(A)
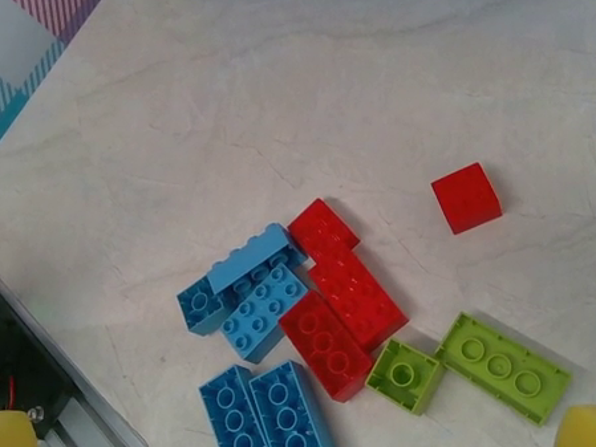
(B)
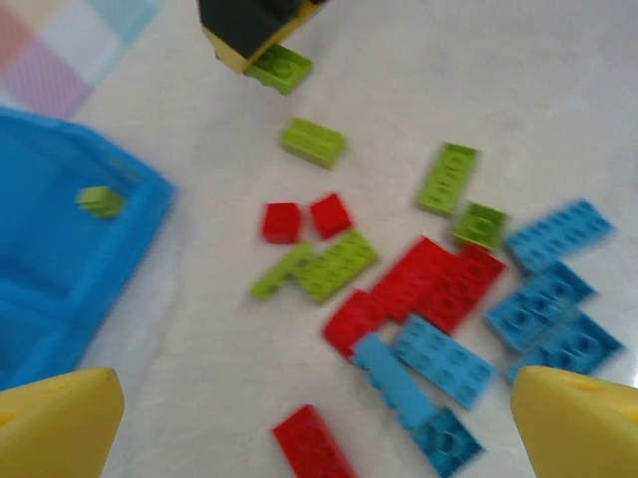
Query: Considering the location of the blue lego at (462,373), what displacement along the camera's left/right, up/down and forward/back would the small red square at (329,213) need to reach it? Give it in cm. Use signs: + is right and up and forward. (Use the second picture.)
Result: (8.4, -11.1, -8.2)
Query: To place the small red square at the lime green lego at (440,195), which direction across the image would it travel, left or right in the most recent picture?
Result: right
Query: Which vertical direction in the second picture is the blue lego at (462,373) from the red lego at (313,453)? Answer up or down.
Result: up
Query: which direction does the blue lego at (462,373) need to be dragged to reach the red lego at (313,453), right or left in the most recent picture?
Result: left
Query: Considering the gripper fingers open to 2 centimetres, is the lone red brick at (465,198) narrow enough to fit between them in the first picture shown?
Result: nope
